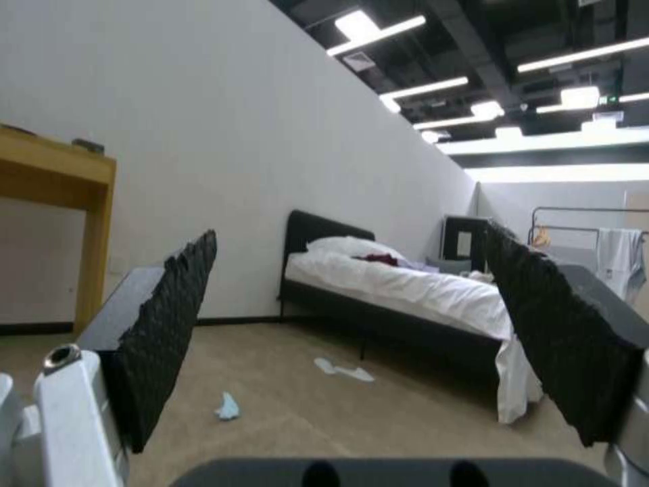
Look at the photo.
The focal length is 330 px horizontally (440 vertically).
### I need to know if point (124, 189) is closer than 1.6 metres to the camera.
no

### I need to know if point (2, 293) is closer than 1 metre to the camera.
no

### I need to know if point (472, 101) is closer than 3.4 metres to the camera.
no

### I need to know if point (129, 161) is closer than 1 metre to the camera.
no

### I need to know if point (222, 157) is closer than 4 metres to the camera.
yes

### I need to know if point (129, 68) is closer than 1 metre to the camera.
no

